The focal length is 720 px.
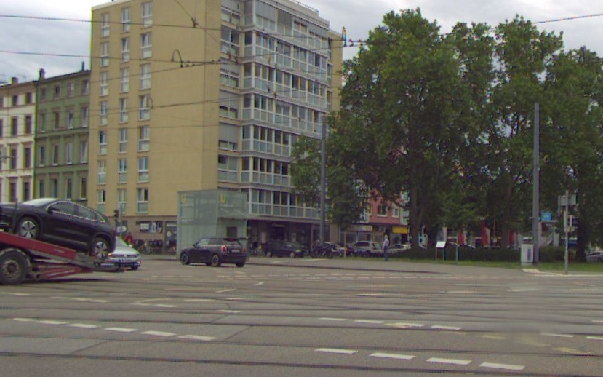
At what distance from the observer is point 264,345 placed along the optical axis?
8412 mm

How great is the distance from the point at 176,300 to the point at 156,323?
3.87 m

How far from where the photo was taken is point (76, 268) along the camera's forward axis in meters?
22.1

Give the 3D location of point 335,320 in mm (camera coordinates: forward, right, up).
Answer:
(11289, 556, -2014)

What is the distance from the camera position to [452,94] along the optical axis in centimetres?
5475

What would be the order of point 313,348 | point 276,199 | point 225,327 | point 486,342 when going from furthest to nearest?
point 276,199 → point 225,327 → point 486,342 → point 313,348

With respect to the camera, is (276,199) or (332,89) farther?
(332,89)

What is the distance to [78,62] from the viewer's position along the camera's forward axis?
81793mm

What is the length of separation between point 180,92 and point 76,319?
5350 cm

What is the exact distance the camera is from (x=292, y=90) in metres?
69.3

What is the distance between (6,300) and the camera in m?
13.6

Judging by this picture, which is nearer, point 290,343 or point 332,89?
point 290,343

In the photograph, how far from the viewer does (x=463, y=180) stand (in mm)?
57712

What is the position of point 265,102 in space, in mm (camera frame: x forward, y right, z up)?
(66954, -3267, 7584)

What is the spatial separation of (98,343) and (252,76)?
57728 millimetres

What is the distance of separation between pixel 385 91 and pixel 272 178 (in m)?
14.5

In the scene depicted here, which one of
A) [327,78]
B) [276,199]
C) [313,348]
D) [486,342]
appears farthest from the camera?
[327,78]

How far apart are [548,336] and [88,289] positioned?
431 inches

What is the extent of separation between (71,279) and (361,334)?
13174mm

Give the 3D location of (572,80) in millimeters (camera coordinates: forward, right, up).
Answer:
(67107, 25757, 9821)

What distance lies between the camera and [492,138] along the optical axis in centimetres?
5738

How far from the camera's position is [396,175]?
58.5 metres

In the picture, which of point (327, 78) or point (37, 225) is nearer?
point (37, 225)
